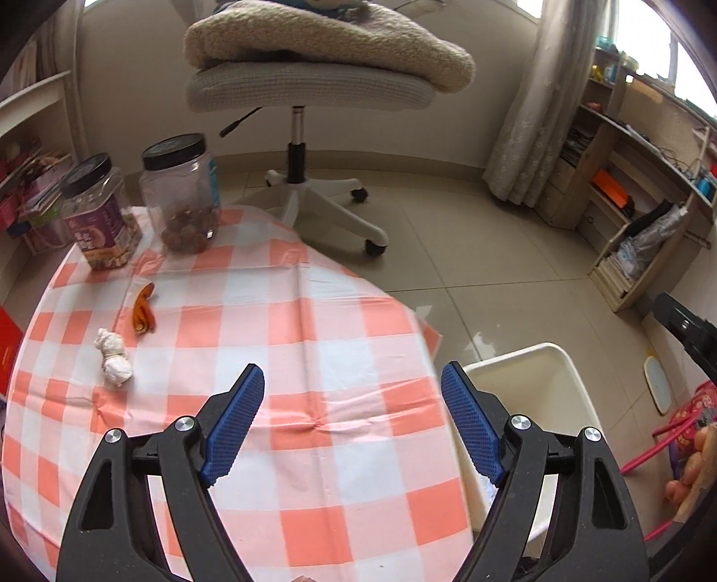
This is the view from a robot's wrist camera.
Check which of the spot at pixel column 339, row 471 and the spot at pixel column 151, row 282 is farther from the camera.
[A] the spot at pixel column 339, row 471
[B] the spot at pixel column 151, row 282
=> B
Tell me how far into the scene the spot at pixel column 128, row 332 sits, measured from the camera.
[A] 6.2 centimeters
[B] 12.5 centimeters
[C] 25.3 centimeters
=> C
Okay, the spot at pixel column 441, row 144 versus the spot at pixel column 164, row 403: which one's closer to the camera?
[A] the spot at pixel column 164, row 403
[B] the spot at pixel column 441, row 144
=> A
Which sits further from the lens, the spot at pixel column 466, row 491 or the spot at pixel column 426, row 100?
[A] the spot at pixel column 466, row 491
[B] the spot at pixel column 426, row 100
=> B
